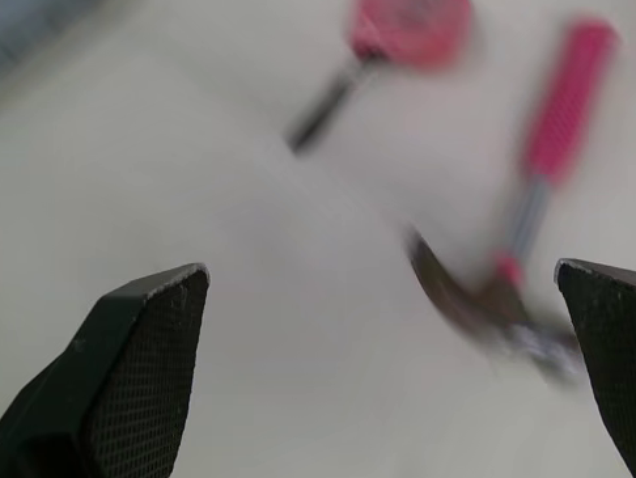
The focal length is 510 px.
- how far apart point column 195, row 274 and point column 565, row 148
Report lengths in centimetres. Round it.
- about 18 cm
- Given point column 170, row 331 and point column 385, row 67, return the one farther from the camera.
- point column 385, row 67
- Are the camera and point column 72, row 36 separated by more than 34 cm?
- no
